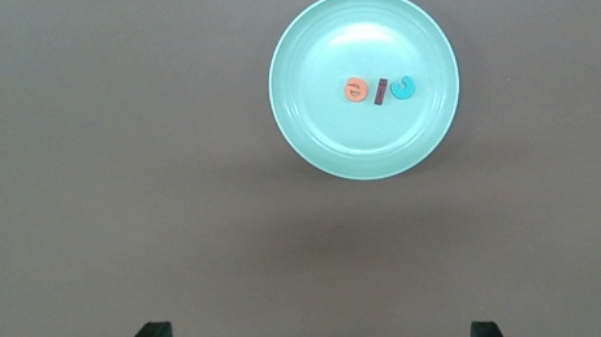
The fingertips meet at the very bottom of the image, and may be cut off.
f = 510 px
gripper approach offset of the green plate @ 364,151:
0.390 meters
claw alignment to the green plate @ 364,151:
right: 0.020 meters, then up: 0.018 meters
